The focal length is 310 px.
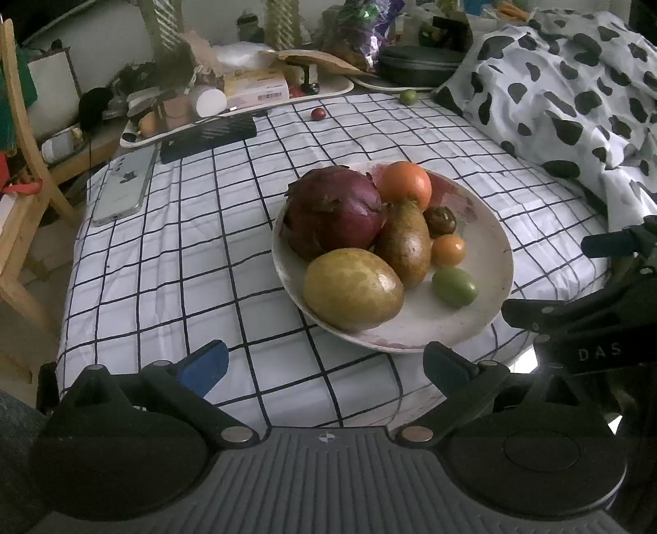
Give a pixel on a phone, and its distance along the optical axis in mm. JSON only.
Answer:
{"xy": [123, 187], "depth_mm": 329}

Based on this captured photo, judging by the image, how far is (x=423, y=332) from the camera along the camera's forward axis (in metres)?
0.21

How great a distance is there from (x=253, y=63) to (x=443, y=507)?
0.63 metres

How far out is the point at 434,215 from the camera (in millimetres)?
258

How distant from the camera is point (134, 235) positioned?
0.29m

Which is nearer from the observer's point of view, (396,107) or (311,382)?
(311,382)

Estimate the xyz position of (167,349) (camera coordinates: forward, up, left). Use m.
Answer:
(0.209, -0.059, 0.122)

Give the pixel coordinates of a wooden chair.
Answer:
(33,159)

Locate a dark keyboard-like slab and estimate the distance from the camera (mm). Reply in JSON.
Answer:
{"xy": [207, 138], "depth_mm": 380}

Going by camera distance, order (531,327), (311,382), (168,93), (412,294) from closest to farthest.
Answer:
(531,327), (311,382), (412,294), (168,93)

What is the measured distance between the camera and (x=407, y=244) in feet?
0.67

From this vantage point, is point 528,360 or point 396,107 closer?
point 528,360

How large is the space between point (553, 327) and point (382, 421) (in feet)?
0.40

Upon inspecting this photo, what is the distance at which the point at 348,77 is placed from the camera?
50.7 cm

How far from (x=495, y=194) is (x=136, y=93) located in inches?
29.63

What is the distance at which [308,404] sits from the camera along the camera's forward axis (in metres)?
0.19

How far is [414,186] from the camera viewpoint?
0.806 feet

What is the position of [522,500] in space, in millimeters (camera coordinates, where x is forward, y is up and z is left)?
(34, -40, -35)

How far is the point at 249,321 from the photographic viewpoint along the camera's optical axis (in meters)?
0.23

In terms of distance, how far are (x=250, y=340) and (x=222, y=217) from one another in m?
0.14
